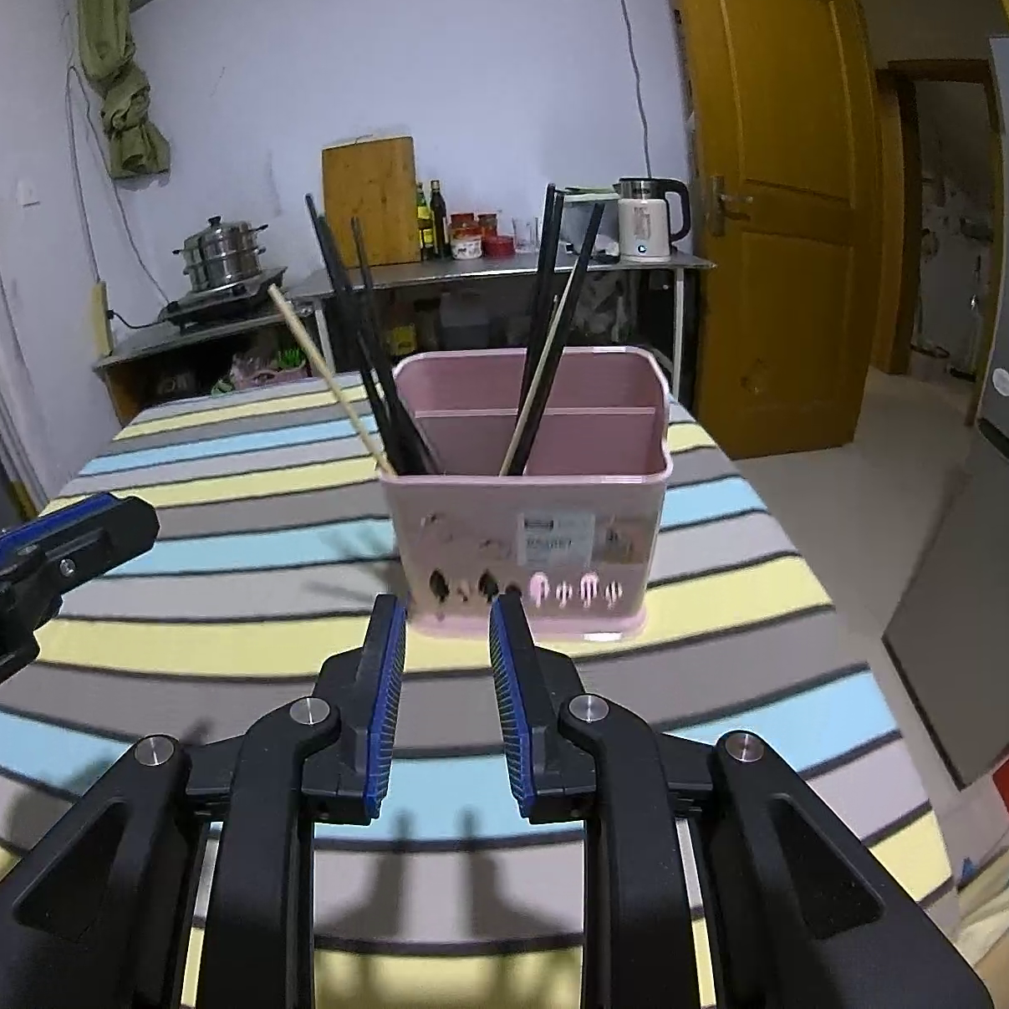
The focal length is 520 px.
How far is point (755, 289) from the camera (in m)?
1.34
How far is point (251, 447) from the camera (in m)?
0.57
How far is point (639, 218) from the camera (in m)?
1.18
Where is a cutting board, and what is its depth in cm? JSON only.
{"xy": [364, 176], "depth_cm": 147.9}
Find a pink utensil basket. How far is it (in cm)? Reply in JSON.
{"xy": [569, 531], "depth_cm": 25.1}
